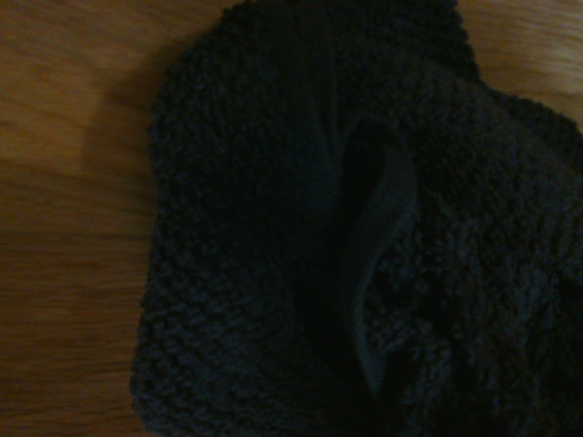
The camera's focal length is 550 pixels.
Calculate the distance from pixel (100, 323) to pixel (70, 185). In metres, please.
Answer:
0.04 m.
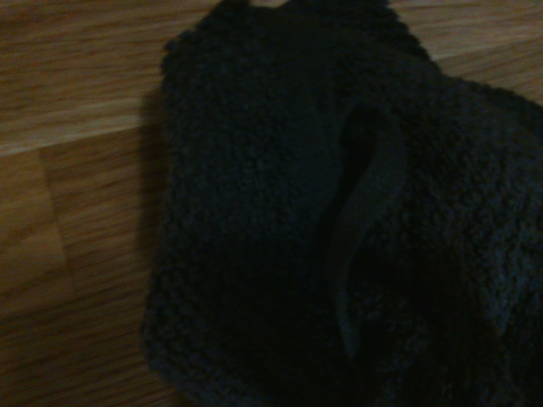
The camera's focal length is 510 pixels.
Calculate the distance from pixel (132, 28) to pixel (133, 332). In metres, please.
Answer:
0.11 m.
